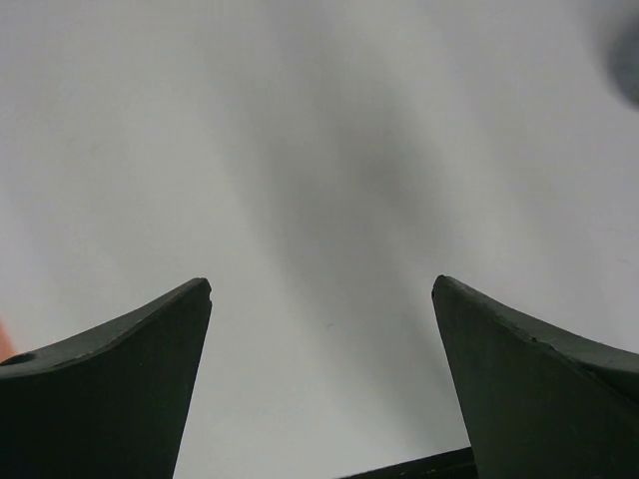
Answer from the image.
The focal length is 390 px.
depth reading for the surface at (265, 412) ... 40 centimeters
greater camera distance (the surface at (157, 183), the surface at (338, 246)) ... The surface at (157, 183)
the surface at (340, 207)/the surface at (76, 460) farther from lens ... The surface at (340, 207)
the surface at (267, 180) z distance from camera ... 36 centimeters
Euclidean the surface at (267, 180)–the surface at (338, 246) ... 9 centimeters
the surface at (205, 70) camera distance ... 36 centimeters
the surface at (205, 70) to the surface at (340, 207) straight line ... 18 centimeters
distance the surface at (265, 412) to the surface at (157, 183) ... 26 centimeters
